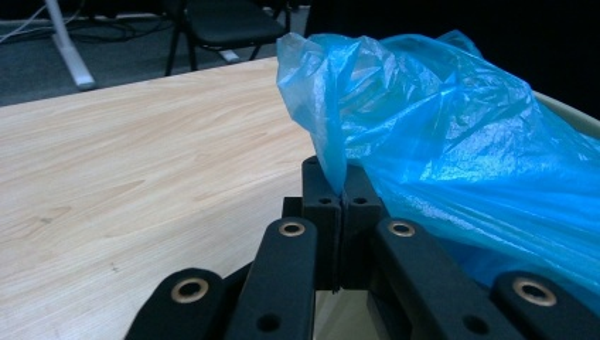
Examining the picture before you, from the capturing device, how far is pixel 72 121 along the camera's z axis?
0.389m

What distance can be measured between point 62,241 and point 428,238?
1.078 ft

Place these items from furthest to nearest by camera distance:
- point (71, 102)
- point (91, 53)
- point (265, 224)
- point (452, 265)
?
point (91, 53)
point (71, 102)
point (265, 224)
point (452, 265)

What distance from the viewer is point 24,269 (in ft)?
0.846

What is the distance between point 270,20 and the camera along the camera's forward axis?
119.8cm

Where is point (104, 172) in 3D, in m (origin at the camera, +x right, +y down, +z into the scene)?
(-0.221, 0.002, 0.343)

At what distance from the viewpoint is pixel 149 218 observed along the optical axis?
31.4cm

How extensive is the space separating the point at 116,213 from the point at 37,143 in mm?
144

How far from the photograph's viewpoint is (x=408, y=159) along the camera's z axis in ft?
0.363

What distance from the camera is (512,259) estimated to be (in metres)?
0.087

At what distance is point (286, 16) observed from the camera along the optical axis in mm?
1268

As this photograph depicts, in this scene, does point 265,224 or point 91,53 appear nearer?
point 265,224

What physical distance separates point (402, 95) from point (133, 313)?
0.264 meters

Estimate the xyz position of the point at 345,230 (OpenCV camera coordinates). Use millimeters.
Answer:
(12, 15, 80)

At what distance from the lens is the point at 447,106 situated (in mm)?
124

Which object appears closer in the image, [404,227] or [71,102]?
[404,227]

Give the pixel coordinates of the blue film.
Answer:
(425, 133)
